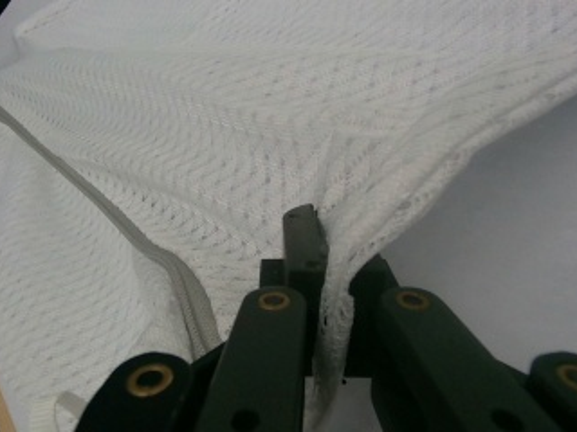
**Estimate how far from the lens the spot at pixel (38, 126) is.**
It's about 0.257 meters away.

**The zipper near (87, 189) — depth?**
It's about 0.210 meters away.

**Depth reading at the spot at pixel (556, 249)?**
0.116 meters.

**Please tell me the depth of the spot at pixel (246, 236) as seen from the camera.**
Depth: 0.150 meters.

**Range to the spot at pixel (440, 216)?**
The camera is 0.136 meters from the spot at pixel (440, 216).

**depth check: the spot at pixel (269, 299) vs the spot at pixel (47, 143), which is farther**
The spot at pixel (47, 143) is more distant.

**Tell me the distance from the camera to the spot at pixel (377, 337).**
It's about 0.077 meters away.

